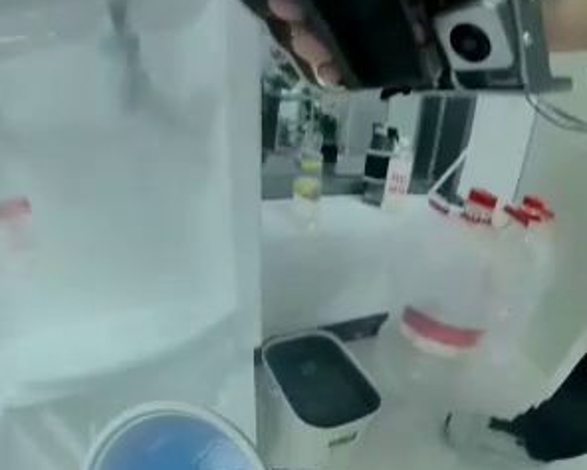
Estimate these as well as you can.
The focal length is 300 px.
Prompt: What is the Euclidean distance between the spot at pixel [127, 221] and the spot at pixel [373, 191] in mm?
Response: 814 mm.

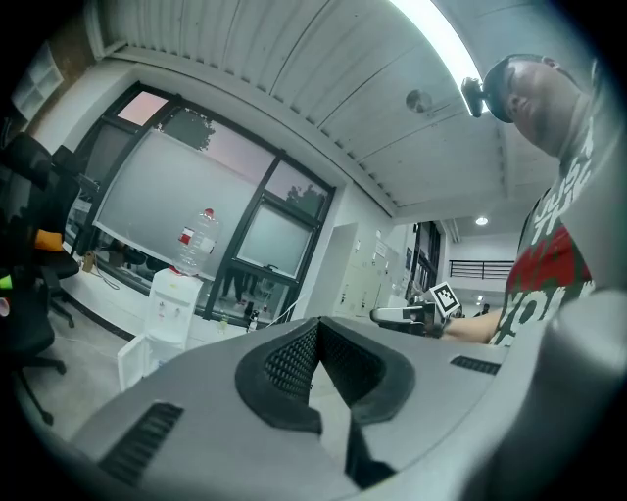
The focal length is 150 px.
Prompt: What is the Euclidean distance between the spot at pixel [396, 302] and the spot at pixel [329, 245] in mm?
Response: 1213 mm.

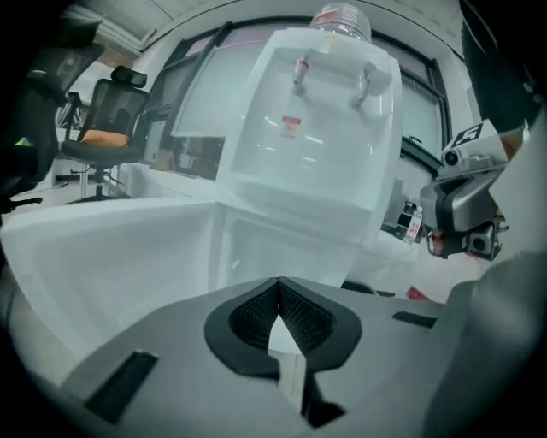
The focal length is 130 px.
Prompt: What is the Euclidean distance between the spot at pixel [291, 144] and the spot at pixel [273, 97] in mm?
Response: 99 mm.

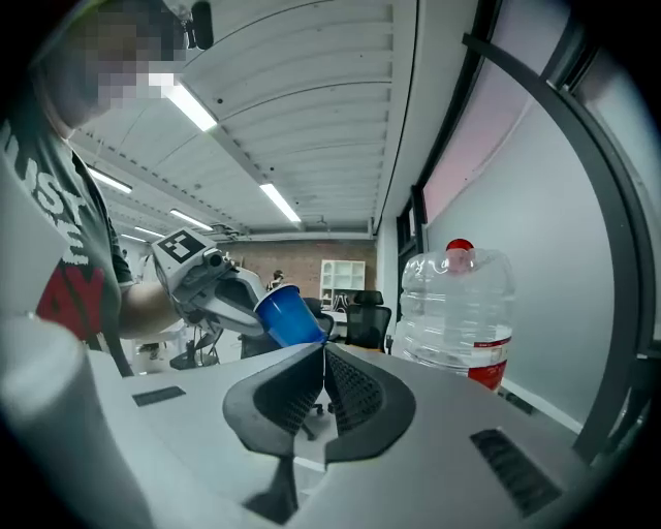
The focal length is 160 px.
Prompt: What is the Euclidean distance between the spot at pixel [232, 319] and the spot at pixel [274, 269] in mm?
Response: 4081 mm.

